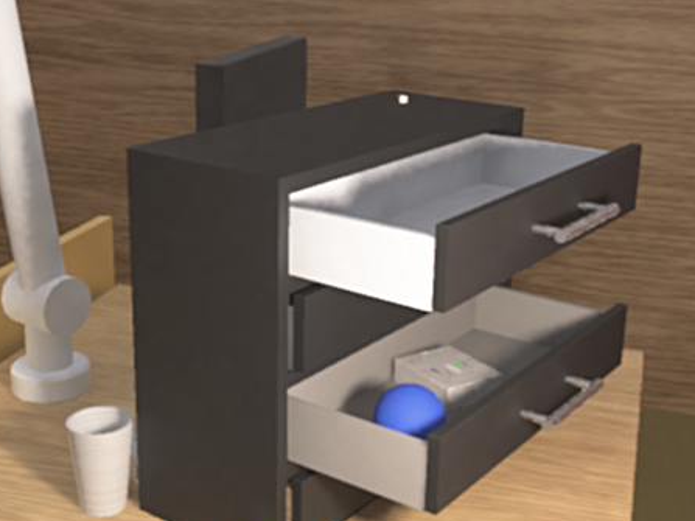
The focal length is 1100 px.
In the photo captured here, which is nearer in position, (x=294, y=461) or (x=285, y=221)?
(x=285, y=221)

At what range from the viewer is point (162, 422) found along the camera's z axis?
1.059 meters

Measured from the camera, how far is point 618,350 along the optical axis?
1.211 meters

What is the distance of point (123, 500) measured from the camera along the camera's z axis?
110.9cm

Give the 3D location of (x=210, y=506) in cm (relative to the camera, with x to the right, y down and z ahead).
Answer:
(-13.0, 23.4, 104.7)

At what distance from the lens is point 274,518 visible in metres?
1.000

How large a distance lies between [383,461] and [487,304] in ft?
1.329

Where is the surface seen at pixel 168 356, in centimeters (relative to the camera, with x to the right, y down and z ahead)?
(-16.8, 9.1, 103.1)

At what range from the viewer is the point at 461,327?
129.1 cm

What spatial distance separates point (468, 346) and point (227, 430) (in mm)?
364

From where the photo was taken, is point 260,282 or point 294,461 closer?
point 260,282

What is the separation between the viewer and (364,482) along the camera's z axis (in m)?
0.958

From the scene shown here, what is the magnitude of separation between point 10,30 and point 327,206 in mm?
434

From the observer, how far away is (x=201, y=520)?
1.060 meters

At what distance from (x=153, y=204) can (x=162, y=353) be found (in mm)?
145

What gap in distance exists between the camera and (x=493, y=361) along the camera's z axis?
1.226 m

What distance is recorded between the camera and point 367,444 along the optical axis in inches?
37.20

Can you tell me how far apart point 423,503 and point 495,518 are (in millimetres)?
217

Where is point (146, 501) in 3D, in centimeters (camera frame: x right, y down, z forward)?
(-20.1, 24.2, 110.2)

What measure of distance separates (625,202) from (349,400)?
1.163 feet
